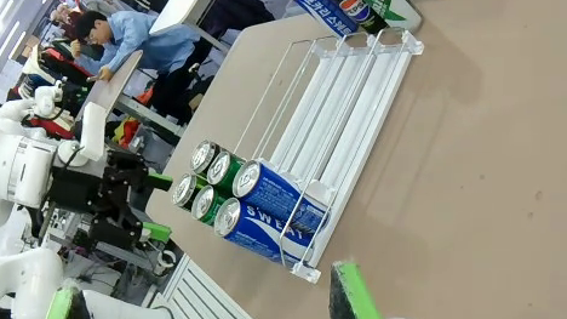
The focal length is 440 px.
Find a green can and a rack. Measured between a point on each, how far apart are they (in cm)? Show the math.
Green can: at (228, 165), depth ≈ 61.2 cm
Rack: at (319, 136), depth ≈ 70.2 cm
Difference in the image plane ≈ 15.1 cm
Depth difference = 70.2 - 61.2 = 9.0 cm
Straight-line distance = √(difference in the image plane² + depth difference²) = √(15.1² + 9.0²) = 17.6 cm
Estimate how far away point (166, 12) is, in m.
2.50
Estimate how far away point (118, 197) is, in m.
0.55
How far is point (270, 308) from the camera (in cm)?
61.6
